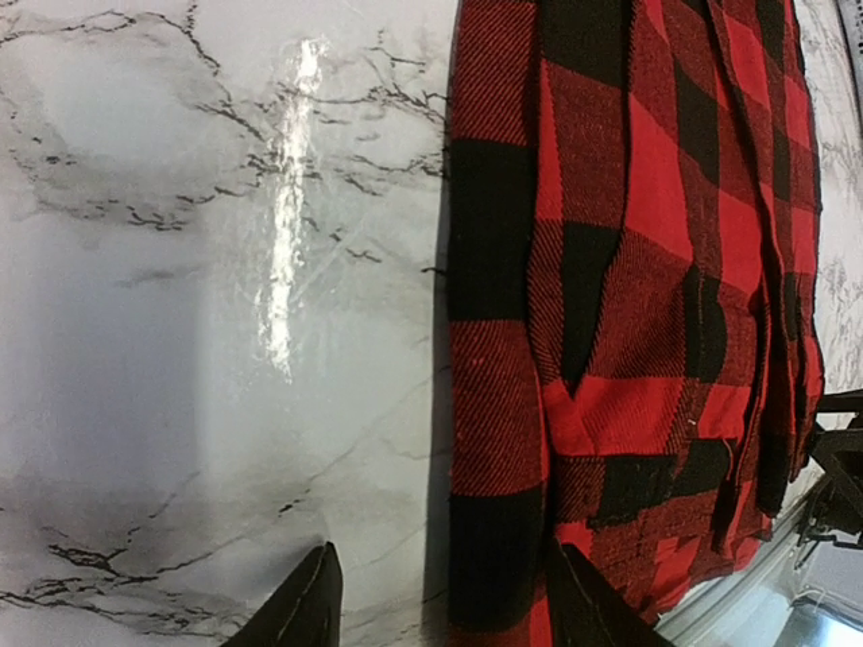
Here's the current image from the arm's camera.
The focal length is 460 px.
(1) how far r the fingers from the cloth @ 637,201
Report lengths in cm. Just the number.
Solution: 10.0
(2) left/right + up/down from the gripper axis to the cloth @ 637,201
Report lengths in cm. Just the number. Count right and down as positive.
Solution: 4.9, -7.4
